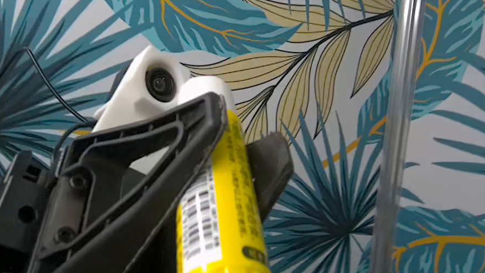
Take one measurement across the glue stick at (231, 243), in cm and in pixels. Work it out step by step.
Real span ≈ 2.3 cm
Edge pixels: (177, 248), (264, 241)
Span in the image = sqrt((264 - 177)^2 + (248 - 241)^2) = 87 px
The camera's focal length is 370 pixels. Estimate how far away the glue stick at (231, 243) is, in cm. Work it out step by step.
Depth = focal length * real span / span in the image = 370 * 2.3 / 87 = 9.8 cm
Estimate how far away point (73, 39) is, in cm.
55.5
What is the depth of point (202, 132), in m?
0.104
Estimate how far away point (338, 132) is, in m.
0.748
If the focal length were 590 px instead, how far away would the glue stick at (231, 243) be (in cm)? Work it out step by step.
Depth = focal length * real span / span in the image = 590 * 2.3 / 87 = 15.6 cm
